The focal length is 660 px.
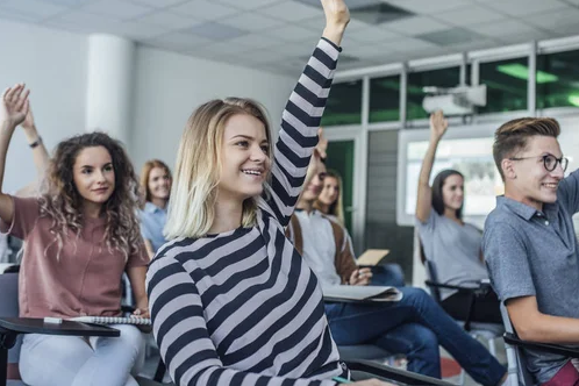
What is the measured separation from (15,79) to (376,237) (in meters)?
4.41

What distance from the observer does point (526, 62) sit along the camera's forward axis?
6.76m

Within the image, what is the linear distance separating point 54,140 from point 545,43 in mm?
5027

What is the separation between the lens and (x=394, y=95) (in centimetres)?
794

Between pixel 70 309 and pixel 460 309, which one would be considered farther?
pixel 460 309

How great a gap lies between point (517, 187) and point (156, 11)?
463 cm

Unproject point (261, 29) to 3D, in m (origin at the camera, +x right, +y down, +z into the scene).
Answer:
(-0.28, -1.61, 6.47)

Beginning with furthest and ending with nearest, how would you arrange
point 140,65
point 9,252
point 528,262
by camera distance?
point 140,65
point 9,252
point 528,262

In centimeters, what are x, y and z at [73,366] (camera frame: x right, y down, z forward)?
(-63, 51, 193)

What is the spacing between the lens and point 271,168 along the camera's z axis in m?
1.56

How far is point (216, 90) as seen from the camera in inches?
314

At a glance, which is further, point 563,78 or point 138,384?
point 563,78

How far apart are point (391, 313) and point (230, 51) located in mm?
5226

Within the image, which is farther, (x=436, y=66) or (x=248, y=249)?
(x=436, y=66)

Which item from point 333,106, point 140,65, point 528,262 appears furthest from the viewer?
point 333,106

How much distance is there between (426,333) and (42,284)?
5.06 feet

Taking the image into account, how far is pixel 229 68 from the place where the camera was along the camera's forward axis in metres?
8.10

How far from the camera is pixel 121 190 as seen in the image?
2433mm

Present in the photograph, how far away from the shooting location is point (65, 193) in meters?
2.31

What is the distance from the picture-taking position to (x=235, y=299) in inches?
51.3

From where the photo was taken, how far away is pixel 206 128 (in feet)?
4.52

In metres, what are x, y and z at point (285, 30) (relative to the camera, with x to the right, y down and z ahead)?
(-0.04, -1.59, 6.47)

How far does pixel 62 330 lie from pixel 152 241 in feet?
9.20
